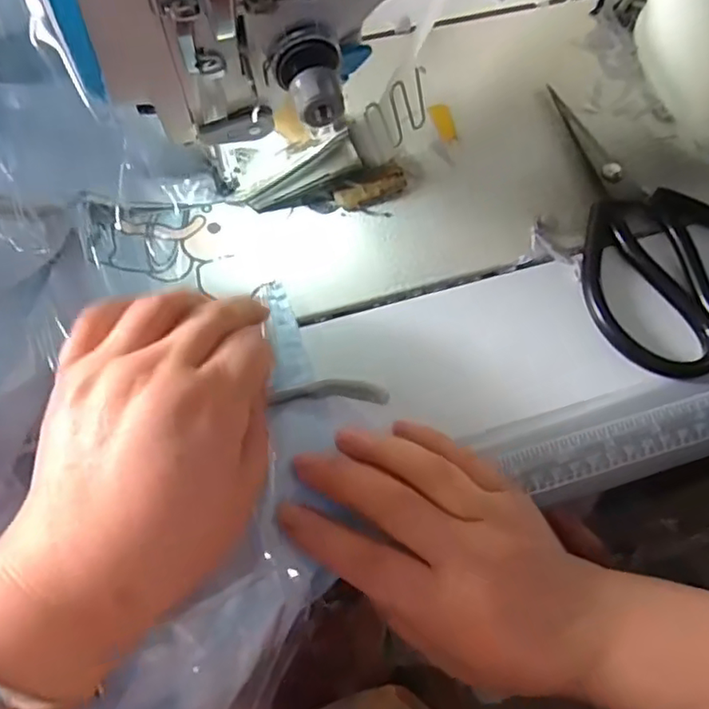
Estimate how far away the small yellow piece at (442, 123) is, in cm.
35.5
